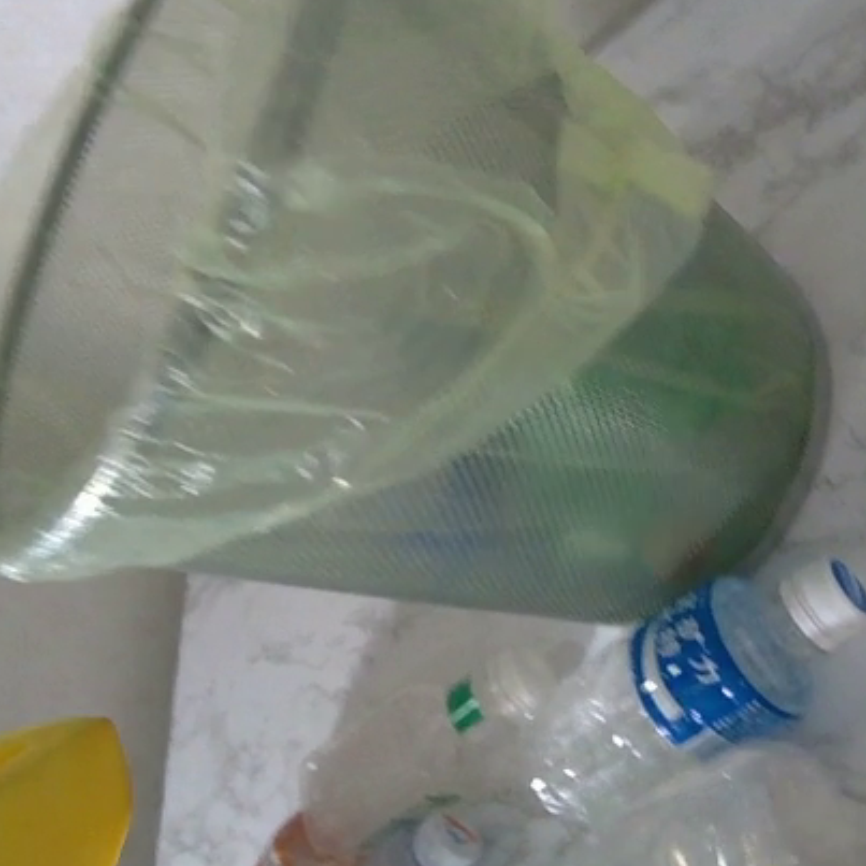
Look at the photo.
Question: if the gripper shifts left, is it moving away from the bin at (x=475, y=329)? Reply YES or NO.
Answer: NO.

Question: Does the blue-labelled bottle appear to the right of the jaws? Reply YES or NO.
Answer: YES.

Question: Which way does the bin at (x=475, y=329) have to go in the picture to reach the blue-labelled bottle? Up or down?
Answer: down

